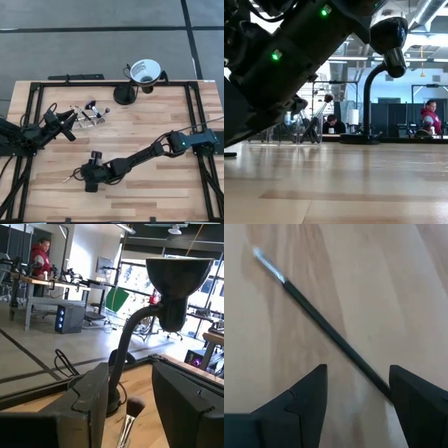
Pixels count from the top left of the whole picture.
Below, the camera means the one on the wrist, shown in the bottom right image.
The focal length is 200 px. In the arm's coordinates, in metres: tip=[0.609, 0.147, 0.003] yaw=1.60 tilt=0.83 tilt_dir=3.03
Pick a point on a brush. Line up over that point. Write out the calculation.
Brush: at (320, 317)
Going straight down, the gripper lands at: (355, 375)
Gap right in the picture ≈ -0.022 m
Gap up in the picture ≈ 0.037 m
Picture right, in the arm's axes = (cos(yaw), sin(yaw)) = (cos(1.60), sin(1.60)) = (-0.029, 1.000)
Picture up, in the arm's axes = (-sin(yaw), cos(yaw)) = (-1.000, -0.029)
Move = gap right * picture right + gap up * picture up = -0.022 * (-0.029, 1.000) + 0.037 * (-1.000, -0.029) = (-0.036, -0.023) m
Target = tip + move = (0.609, 0.147) + (-0.036, -0.023) = (0.573, 0.124) m
Distance to move = sqrt((-0.036)^2 + (-0.023)^2) = 0.043 m
Already lined up (within 0.02 m)? 0.043 >= 0.02, so no
